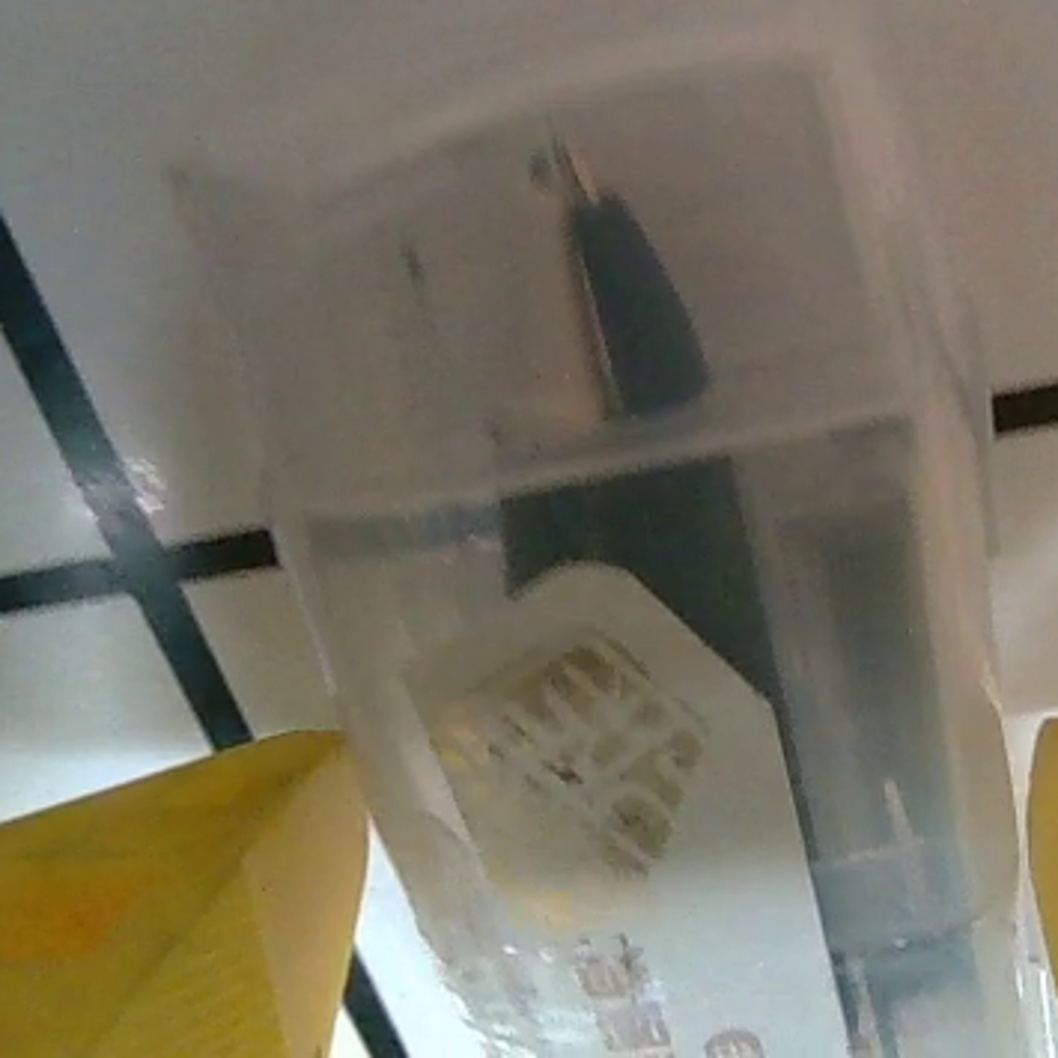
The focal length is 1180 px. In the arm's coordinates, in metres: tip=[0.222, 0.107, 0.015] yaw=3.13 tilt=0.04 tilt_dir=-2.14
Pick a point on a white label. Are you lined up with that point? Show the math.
White label: at (663, 835)
Going straight down, the gripper lands at: (692, 789)
Error right in the picture ≈ -0.002 m
Error up in the picture ≈ 0.004 m
Picture right, in the arm's axes = (cos(yaw), sin(yaw)) = (cos(3.13), sin(3.13)) = (-1.000, 0.012)
Picture up, in the arm's axes = (-sin(yaw), cos(yaw)) = (-0.012, -1.000)
Move = error right × picture right + error up × picture up = -0.002 × (-1.000, 0.012) + 0.004 × (-0.012, -1.000) = (0.002, -0.004) m
New position = tip + move = (0.222, 0.107) + (0.002, -0.004) = (0.224, 0.103) m
Length of the move = √(0.002² + (-0.004)²) = 0.004 m
Lined up (within 0.02 m)? 0.004 < 0.02, so yes
